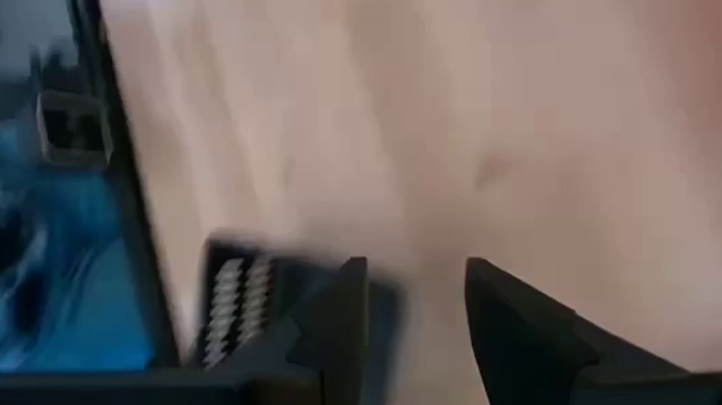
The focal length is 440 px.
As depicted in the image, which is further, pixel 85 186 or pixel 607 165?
pixel 85 186

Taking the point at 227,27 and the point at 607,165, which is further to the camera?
the point at 227,27

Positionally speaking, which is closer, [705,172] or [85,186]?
[705,172]

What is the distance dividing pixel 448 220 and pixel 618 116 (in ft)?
0.324

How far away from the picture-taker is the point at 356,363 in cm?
8.0

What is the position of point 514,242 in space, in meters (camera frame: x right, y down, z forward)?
(0.081, 0.021, 0.226)

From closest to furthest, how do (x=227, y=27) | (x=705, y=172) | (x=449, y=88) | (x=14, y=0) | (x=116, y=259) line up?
1. (x=705, y=172)
2. (x=449, y=88)
3. (x=227, y=27)
4. (x=116, y=259)
5. (x=14, y=0)

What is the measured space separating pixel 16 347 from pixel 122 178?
189 mm

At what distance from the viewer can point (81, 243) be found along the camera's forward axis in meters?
0.348

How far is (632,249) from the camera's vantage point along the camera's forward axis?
0.204m

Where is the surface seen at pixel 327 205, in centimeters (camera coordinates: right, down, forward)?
(-2.0, 0.2, 26.9)

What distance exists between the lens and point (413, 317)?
0.816ft

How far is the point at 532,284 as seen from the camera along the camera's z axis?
223 mm

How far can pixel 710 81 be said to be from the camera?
0.622ft

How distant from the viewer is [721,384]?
0.036 metres

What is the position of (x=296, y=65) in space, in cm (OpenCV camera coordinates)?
(-4.0, -8.6, 27.6)

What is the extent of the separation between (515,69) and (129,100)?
27.8 cm

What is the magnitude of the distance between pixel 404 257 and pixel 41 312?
1.049 feet

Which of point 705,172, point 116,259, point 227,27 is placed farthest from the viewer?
point 116,259

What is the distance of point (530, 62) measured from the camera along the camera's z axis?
22.1cm

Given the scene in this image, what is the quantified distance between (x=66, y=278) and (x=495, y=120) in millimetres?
349

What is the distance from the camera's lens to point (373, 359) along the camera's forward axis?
25.9cm

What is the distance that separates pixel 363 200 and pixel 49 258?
27.6cm
